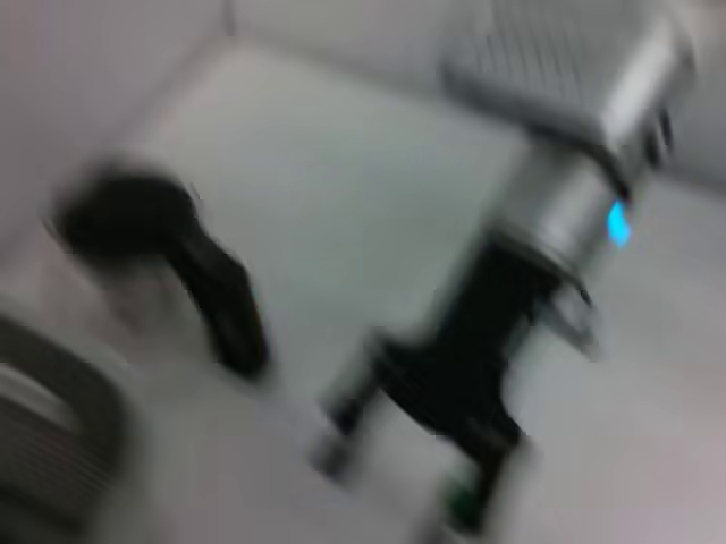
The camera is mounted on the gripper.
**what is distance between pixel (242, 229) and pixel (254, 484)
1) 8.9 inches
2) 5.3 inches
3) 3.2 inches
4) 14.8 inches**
1) 8.9 inches

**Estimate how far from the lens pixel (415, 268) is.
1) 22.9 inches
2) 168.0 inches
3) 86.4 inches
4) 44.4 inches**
1) 22.9 inches

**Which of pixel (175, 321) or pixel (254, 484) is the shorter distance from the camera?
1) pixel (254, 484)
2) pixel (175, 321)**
1) pixel (254, 484)

